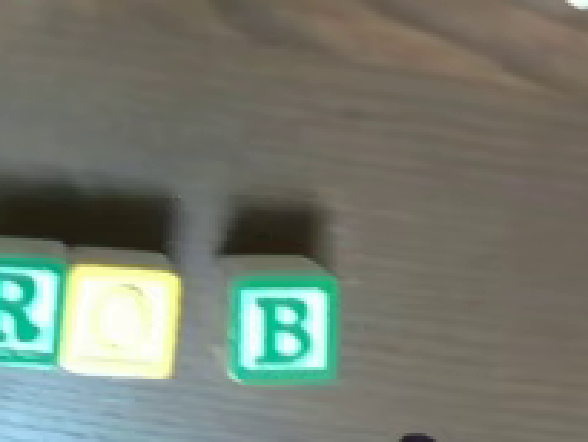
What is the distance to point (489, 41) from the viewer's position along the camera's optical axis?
0.30 m

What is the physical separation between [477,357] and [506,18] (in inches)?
4.26

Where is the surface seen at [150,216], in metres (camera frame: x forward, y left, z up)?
(0.282, 0.044, 0.001)

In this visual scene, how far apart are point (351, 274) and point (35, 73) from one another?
11.6 centimetres

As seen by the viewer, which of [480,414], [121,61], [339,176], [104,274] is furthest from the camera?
[480,414]

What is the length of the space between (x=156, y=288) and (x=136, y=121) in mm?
54

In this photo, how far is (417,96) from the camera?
0.30 m

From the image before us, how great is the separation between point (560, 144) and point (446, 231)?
4.6 cm

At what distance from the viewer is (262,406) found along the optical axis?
0.983ft

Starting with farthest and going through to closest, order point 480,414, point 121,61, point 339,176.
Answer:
1. point 480,414
2. point 339,176
3. point 121,61

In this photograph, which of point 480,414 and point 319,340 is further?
point 480,414

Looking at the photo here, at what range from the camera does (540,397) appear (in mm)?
324

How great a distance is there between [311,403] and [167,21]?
0.419ft

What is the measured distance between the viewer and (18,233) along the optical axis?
0.895ft

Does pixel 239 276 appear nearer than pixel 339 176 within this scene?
Yes

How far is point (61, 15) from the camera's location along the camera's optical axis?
0.27 m

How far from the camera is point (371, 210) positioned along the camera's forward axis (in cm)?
30.0

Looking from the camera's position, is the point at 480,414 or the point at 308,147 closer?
the point at 308,147

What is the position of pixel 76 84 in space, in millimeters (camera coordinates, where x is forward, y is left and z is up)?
(271, 65, 41)

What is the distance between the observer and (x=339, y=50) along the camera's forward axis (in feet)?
0.95

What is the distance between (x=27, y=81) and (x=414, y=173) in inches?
4.86

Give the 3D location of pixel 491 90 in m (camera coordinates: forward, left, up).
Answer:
(0.305, -0.061, 0.041)

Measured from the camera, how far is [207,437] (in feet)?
0.97
